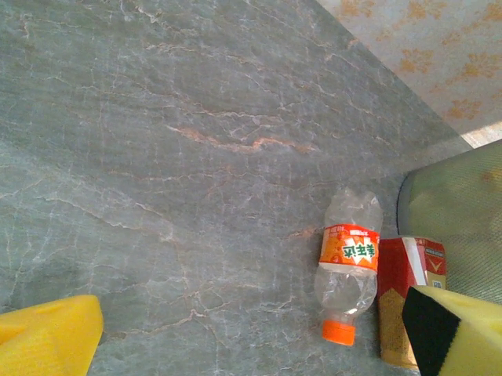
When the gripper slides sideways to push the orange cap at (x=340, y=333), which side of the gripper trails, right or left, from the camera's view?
Left.

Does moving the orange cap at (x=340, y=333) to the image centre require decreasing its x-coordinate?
Yes.

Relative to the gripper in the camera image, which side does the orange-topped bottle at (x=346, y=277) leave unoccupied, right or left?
Left.

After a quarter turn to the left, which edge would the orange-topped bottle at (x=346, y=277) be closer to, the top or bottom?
Top.

